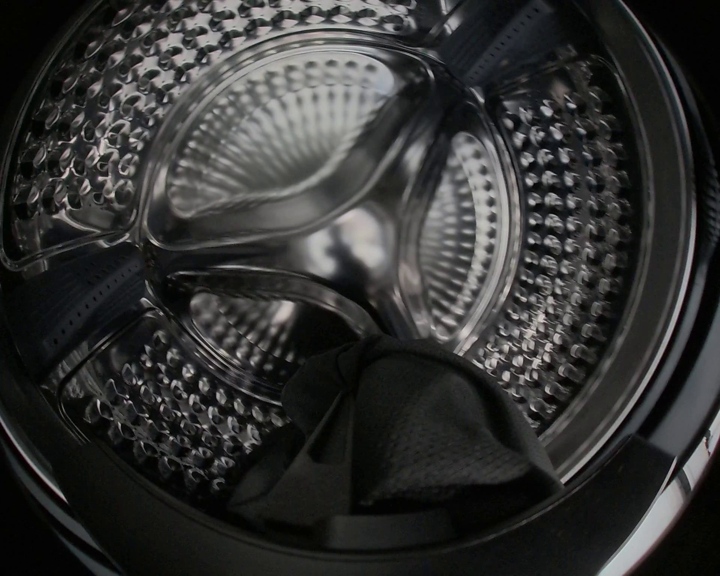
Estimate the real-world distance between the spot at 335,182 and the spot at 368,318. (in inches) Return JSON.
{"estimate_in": 5.4}
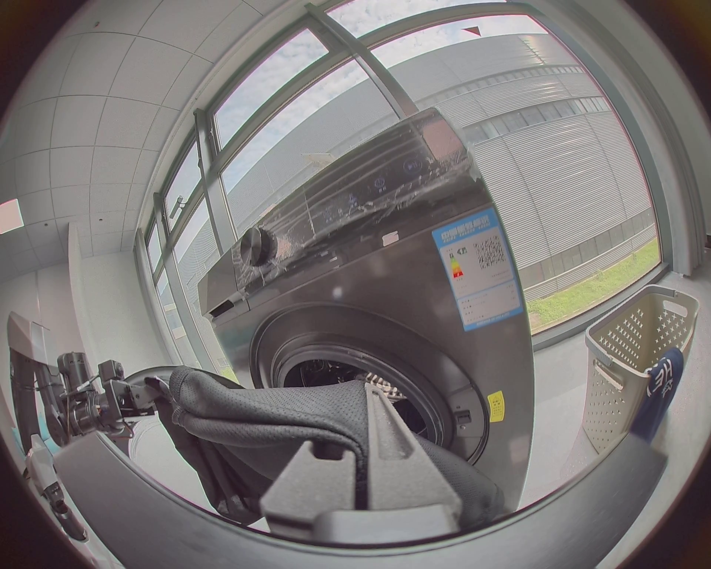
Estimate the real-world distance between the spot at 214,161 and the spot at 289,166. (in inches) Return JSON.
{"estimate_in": 35.2}
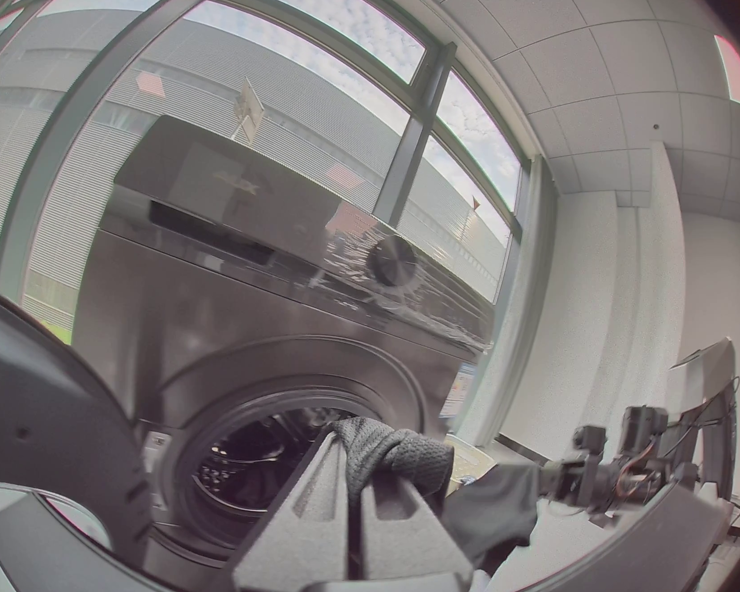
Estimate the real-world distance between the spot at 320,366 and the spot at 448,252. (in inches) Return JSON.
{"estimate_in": 56.3}
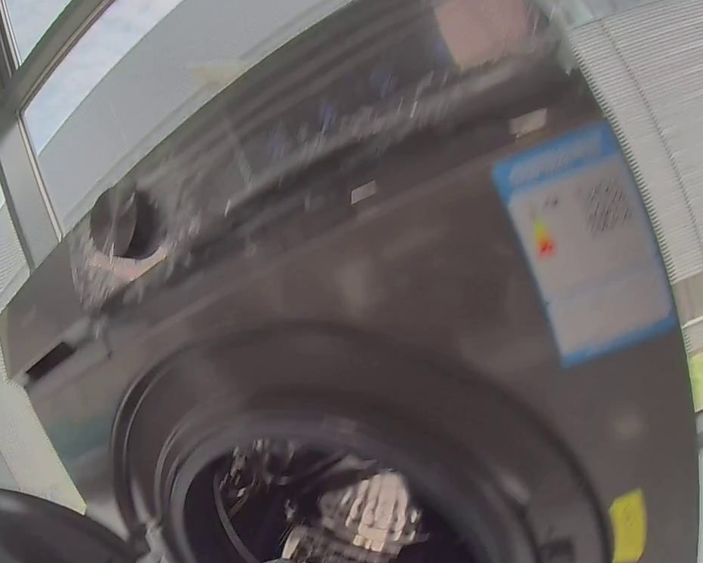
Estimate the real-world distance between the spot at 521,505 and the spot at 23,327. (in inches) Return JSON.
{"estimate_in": 19.1}
